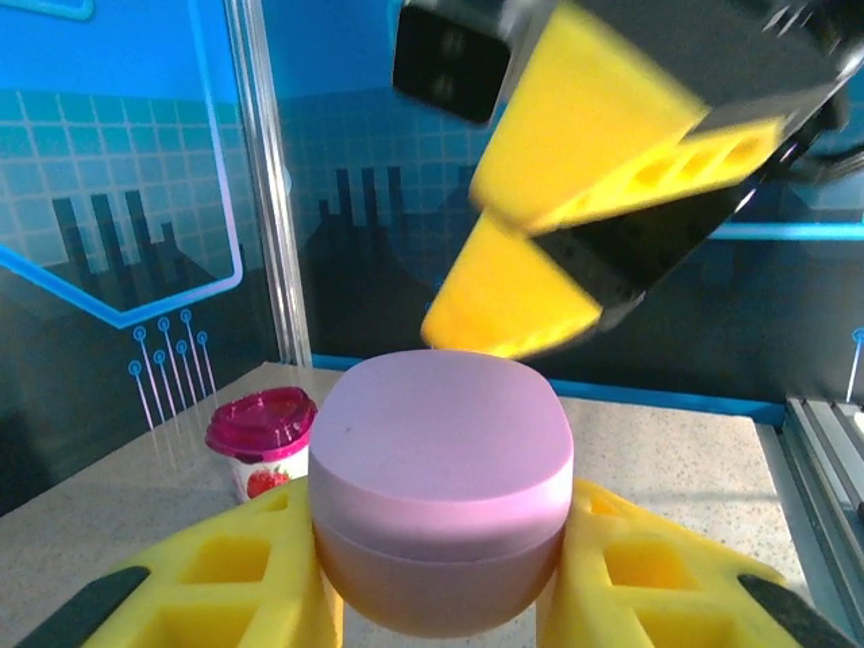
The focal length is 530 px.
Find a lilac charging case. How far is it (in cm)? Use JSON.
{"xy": [442, 448], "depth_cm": 7.2}
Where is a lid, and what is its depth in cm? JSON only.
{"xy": [272, 419], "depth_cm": 45.1}
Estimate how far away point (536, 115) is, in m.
0.097
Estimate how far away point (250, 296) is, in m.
0.831
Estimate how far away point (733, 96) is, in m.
0.091
